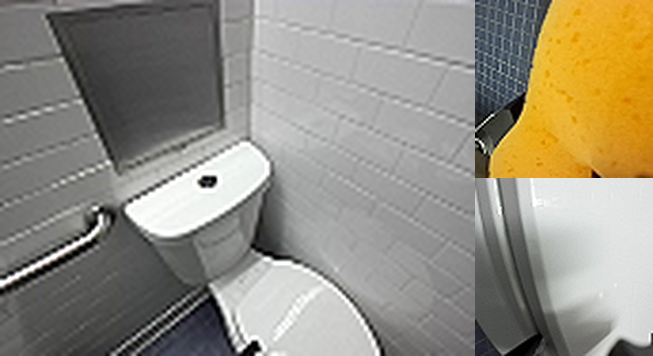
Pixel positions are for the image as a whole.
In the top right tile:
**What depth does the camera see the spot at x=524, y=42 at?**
Seen from the camera, the spot at x=524, y=42 lies at a depth of 74.8 centimeters.

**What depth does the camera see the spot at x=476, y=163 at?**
Seen from the camera, the spot at x=476, y=163 lies at a depth of 24.2 centimeters.

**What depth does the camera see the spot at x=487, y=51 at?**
Seen from the camera, the spot at x=487, y=51 lies at a depth of 88.3 centimeters.

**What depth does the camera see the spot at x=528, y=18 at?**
Seen from the camera, the spot at x=528, y=18 lies at a depth of 70.8 centimeters.

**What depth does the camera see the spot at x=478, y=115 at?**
Seen from the camera, the spot at x=478, y=115 lies at a depth of 105.0 centimeters.

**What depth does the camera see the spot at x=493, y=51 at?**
Seen from the camera, the spot at x=493, y=51 lies at a depth of 85.8 centimeters.

